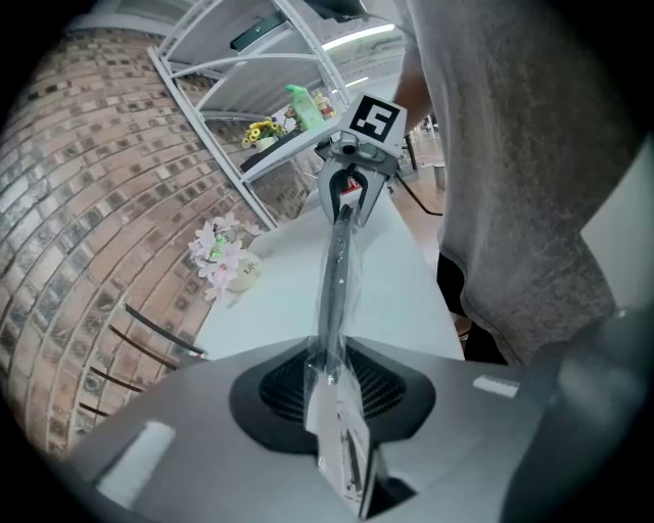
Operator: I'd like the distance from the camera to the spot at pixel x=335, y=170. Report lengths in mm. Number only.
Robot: 213
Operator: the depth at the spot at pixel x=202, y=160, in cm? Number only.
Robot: 49.9
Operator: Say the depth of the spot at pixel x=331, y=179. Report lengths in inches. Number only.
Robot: 8.7
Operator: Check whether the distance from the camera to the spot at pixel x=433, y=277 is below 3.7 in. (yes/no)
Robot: no
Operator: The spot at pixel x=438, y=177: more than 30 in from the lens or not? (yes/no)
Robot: yes
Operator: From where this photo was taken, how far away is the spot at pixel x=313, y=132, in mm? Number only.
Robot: 479
